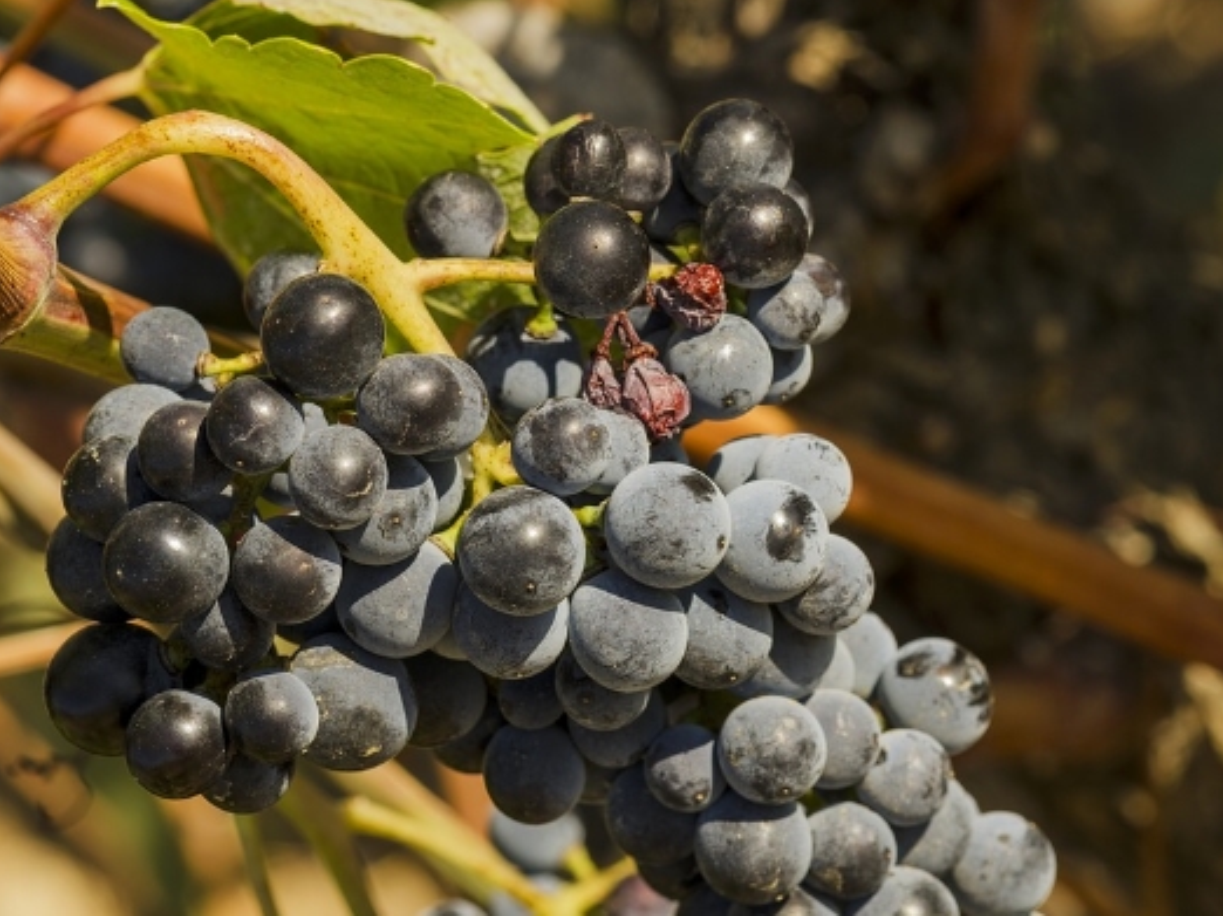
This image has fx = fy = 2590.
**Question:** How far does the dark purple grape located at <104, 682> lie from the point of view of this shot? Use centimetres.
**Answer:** Close to 30.6 cm.

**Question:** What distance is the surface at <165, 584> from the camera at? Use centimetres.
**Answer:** It's about 28.9 cm away.

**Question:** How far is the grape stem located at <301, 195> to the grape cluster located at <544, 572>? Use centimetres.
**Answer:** Approximately 5.3 cm.

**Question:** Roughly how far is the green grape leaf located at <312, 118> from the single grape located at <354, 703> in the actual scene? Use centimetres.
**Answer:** Estimated: 8.3 cm.

